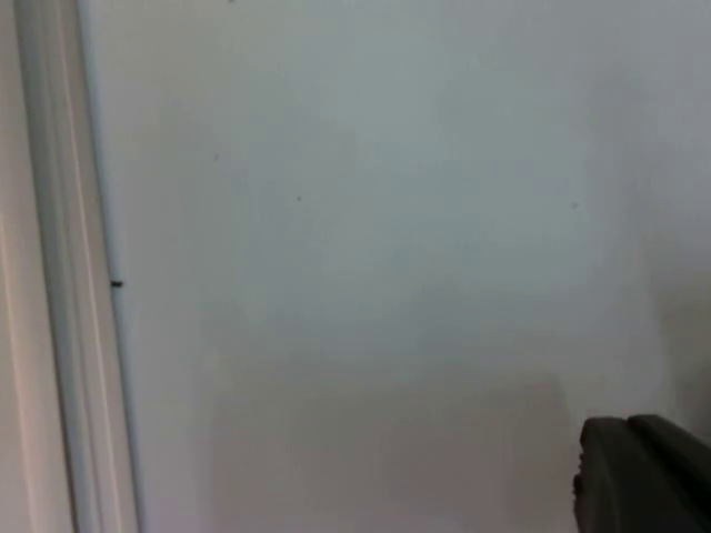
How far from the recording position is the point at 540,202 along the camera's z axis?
14.4 cm

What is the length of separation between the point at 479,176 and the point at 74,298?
8.2 centimetres

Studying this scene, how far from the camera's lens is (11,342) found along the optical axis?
0.399 ft

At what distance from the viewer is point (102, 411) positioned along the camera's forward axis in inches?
4.79

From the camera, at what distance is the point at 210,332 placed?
0.417ft

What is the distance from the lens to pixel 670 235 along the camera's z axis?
14.9 centimetres

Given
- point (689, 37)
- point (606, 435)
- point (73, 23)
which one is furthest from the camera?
point (689, 37)

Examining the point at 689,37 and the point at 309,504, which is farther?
the point at 689,37

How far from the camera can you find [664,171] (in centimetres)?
15.1

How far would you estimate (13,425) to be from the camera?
120 mm

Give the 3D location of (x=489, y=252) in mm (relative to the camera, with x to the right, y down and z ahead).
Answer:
(27, -5, 140)

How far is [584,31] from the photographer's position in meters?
0.152

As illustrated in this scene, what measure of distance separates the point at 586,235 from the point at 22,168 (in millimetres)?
112

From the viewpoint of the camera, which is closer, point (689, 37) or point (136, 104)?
point (136, 104)

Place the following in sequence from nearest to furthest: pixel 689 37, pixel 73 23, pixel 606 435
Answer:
pixel 606 435
pixel 73 23
pixel 689 37

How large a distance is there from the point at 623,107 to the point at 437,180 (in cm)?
4.7

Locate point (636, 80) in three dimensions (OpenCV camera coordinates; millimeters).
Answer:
(61, -44, 153)

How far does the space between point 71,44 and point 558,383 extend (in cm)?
11.5

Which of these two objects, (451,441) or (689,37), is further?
(689,37)

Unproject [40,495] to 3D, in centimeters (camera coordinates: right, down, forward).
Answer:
(-5.5, 3.8, 11.9)

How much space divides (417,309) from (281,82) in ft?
0.173

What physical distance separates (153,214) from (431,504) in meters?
0.076

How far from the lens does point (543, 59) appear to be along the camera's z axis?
14.9 cm
